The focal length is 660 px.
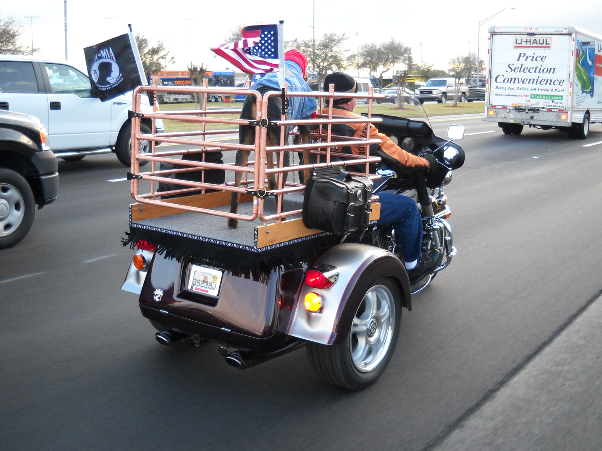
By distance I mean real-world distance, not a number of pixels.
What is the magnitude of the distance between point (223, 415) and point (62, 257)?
12.0 feet

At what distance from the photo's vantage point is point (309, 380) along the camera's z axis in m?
3.87

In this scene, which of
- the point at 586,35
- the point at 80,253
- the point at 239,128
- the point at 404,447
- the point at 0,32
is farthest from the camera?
the point at 0,32

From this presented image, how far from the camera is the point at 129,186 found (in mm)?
10498

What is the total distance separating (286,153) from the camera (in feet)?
14.7

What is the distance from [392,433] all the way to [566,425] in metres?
0.90

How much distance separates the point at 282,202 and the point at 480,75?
7432cm

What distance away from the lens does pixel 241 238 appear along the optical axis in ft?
11.5

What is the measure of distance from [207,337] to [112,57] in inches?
82.6

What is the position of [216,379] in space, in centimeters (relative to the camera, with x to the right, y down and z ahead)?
(-49, 90, 386)

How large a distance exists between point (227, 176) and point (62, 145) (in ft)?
9.50

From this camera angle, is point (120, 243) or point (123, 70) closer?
point (123, 70)

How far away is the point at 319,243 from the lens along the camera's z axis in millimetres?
3610

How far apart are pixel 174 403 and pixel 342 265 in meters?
1.17

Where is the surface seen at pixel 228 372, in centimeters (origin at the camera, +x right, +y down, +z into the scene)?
(-43, 88, 396)

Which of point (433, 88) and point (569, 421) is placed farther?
point (433, 88)

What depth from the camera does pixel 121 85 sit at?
4413mm

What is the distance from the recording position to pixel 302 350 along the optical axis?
4.38 meters

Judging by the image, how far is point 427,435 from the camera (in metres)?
3.25

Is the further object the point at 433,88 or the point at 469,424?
the point at 433,88

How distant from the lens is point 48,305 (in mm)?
5073

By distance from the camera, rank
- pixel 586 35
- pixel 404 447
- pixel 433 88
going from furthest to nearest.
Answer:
pixel 433 88 > pixel 586 35 > pixel 404 447

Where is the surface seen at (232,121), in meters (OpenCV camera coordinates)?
(-0.35, -0.53, 3.39)
